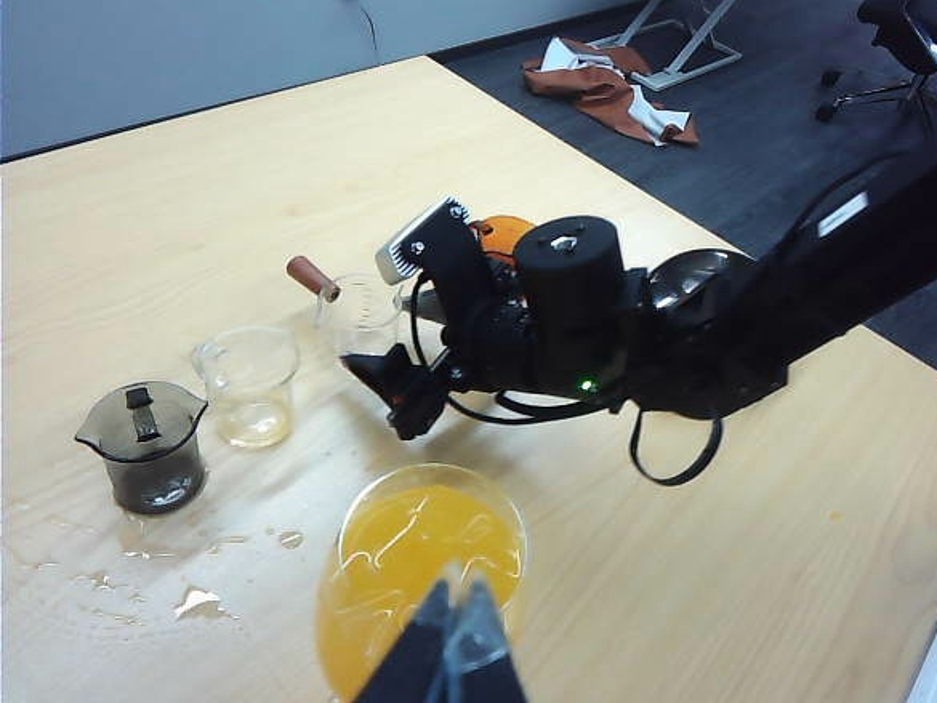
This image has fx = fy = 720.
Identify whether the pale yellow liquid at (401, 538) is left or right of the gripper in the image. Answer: For the pale yellow liquid at (401, 538), it's left.
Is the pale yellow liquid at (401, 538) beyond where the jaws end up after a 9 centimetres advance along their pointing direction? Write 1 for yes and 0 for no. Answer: 1
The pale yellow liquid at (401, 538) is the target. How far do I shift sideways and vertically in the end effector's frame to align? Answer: The gripper should go 3.8 centimetres to the left and 12.1 centimetres down.
